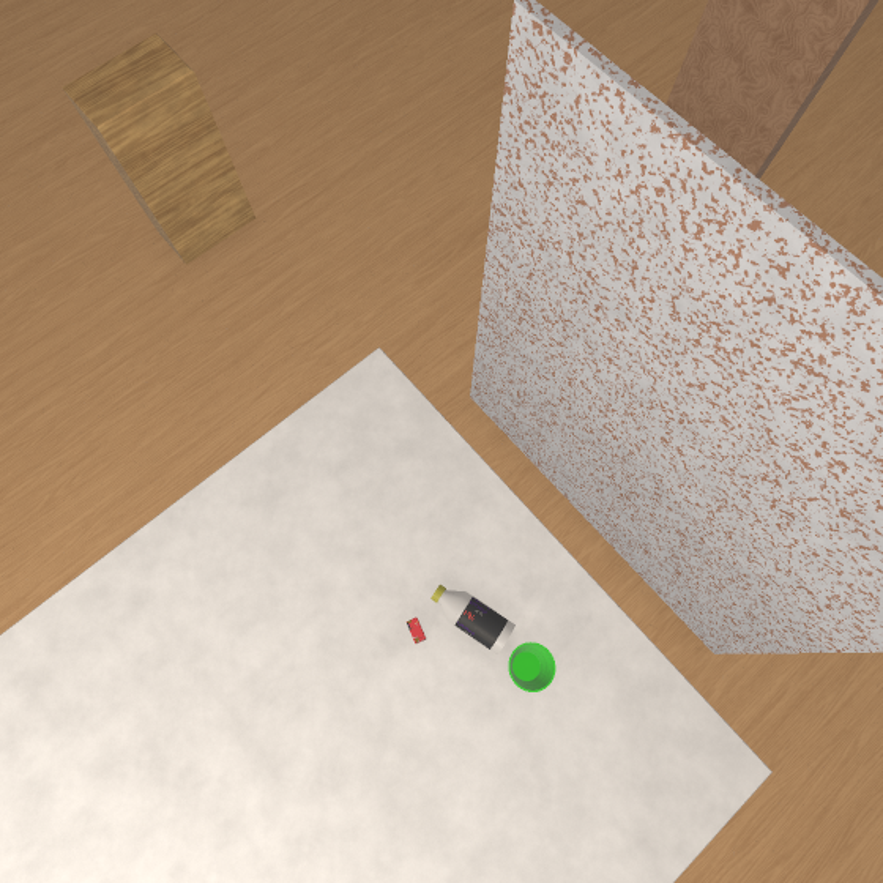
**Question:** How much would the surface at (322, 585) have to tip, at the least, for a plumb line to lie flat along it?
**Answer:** 90 deg

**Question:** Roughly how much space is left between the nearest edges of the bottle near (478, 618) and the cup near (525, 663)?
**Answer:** 1.8 centimetres

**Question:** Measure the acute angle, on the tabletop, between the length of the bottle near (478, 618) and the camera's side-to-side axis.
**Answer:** 34 deg

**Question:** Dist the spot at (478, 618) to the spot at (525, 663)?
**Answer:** 12.2 centimetres

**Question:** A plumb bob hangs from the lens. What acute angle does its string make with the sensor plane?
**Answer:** 71 deg

